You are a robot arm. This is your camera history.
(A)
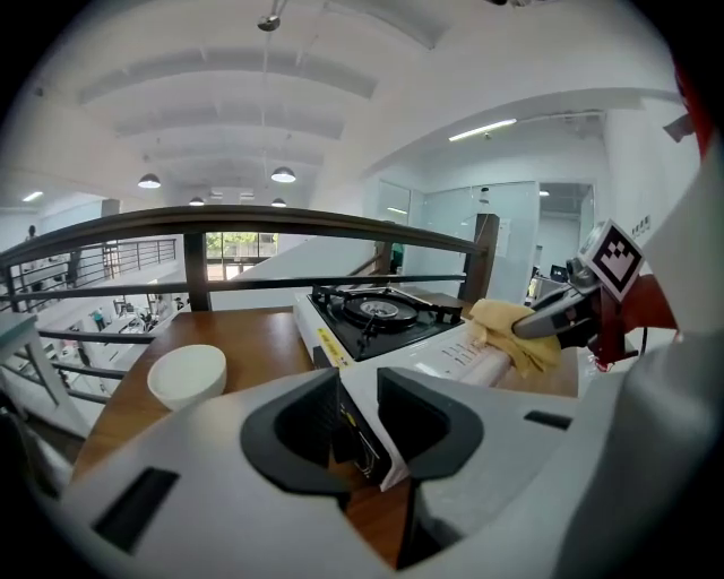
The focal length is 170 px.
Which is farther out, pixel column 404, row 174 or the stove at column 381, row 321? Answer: pixel column 404, row 174
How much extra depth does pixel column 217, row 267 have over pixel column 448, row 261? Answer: 2.71 m
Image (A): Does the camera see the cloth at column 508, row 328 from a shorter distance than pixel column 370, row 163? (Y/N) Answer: Y
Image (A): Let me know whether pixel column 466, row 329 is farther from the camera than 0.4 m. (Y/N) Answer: N
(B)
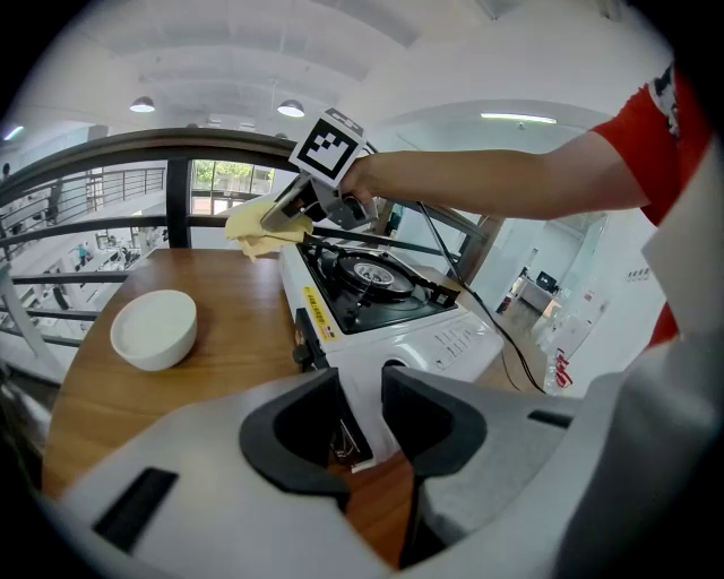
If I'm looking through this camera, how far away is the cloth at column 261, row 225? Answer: 0.24 m
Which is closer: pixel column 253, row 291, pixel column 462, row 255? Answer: pixel column 253, row 291
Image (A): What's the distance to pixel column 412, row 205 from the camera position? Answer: 3.88 m
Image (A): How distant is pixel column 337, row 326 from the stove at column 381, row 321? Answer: 0.06 m
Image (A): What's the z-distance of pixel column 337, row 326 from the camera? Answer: 0.24 m
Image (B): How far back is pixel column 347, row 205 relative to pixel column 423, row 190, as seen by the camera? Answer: 0.04 m
